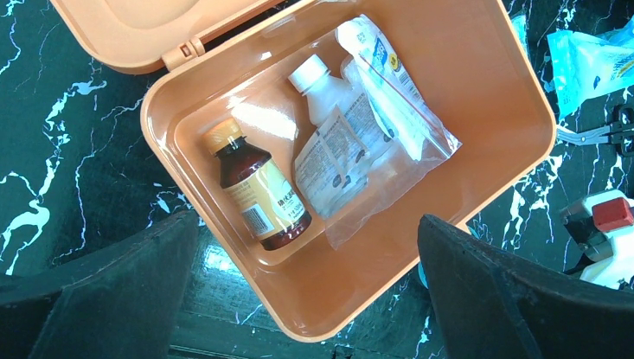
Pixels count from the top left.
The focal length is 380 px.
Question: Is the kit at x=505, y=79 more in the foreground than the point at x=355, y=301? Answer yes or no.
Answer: no

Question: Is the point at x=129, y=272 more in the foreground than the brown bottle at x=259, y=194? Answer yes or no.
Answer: yes

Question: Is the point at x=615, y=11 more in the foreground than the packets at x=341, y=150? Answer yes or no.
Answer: no

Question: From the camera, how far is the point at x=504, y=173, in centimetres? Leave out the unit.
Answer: 24.6

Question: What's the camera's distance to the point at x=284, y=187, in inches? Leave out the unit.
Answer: 10.7

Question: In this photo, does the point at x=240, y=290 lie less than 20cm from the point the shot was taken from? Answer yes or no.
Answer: no

